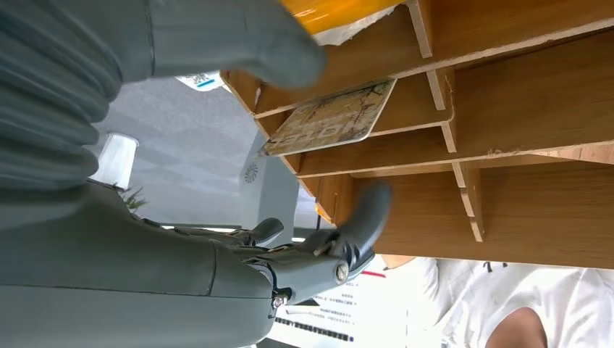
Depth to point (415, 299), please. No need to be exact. ~67 centimetres.
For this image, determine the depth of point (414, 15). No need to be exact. ~12 centimetres.
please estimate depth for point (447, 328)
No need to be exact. ~65 centimetres.
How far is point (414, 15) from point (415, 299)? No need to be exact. ~67 centimetres.
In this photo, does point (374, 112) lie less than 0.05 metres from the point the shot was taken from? Nope.
